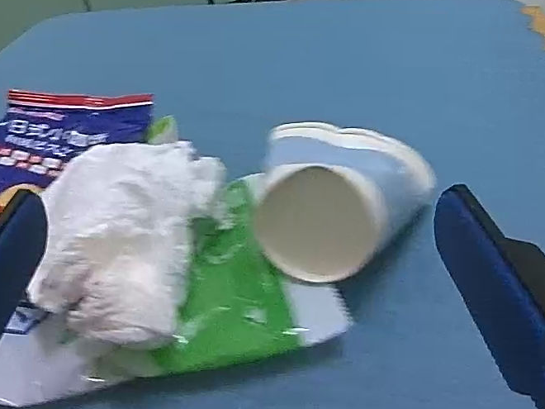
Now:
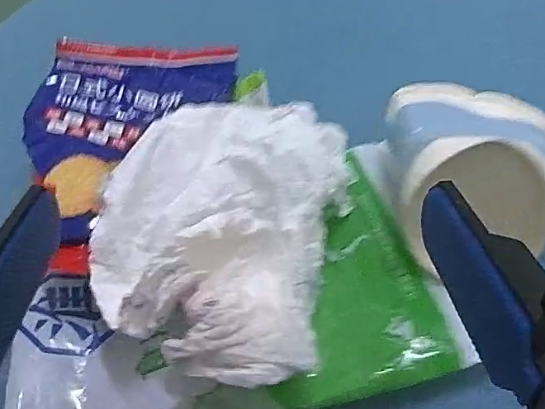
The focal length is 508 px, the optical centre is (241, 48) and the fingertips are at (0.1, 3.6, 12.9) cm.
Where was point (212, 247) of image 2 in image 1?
[102, 245]
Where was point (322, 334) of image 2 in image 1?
[189, 313]
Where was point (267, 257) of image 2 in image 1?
[145, 254]
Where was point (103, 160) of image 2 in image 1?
[40, 187]
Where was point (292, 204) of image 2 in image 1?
[165, 216]
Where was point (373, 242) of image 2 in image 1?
[245, 249]
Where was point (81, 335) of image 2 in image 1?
[21, 318]
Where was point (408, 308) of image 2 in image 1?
[263, 299]
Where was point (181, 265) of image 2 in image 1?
[80, 258]
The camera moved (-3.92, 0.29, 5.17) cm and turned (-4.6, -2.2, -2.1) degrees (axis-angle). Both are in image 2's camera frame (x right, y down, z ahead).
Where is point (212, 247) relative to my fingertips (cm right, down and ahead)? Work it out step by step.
In image 1: (102, 245)
Lens distortion: too large to triangulate
Depth ≈ 13.1 cm
Right of the camera ≈ -0.8 cm
Down from the camera ≈ 5.4 cm
From the fingertips = (right, down, depth) − fingertips = (-0.8, 5.4, 13.1) − (0.1, 3.6, 12.9) = (-0.9, 1.8, 0.2) cm
Would the fingertips close on that exact spot? maybe
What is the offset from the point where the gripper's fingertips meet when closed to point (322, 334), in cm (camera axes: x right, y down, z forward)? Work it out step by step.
In image 1: (189, 313)
Lens distortion: too large to triangulate
Depth ≈ 13.5 cm
Right of the camera ≈ 2.4 cm
Down from the camera ≈ 8.7 cm
From the fingertips = (right, down, depth) − fingertips = (2.4, 8.7, 13.5) − (0.1, 3.6, 12.9) = (2.3, 5.1, 0.6) cm
Would the fingertips close on that exact spot? no
